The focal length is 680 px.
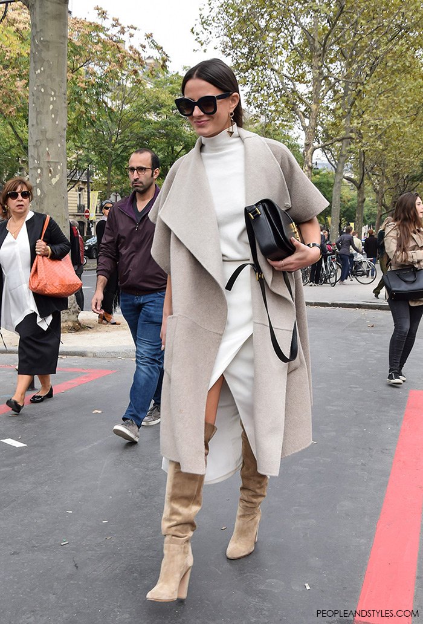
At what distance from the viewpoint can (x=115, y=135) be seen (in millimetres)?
31750

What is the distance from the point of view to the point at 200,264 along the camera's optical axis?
2580 millimetres

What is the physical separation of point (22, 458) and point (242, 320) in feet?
8.02

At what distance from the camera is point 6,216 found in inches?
244

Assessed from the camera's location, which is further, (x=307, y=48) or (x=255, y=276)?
(x=307, y=48)

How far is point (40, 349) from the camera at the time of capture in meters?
5.66

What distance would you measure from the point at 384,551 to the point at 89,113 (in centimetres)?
2038

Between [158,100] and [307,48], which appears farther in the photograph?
[158,100]

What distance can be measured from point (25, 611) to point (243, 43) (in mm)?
24543

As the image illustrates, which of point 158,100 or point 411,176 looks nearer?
point 158,100

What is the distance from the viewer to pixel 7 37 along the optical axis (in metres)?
20.5

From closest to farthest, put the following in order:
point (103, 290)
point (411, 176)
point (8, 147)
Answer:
1. point (103, 290)
2. point (8, 147)
3. point (411, 176)

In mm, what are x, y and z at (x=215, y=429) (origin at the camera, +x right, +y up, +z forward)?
(16, -466, 2707)

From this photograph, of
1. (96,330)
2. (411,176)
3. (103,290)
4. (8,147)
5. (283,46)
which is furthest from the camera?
(411,176)

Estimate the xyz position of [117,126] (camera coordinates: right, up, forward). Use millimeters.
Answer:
(-4303, 8509, 31094)

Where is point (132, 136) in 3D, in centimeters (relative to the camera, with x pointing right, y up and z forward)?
(-369, 818, 3177)

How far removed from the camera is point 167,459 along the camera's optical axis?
275cm

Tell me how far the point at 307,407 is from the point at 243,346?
38 centimetres

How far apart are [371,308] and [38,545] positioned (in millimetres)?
11886

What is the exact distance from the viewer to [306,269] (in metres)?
20.8

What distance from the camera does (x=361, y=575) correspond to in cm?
288

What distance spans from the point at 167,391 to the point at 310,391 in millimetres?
651

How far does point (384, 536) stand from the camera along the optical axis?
3.28 m
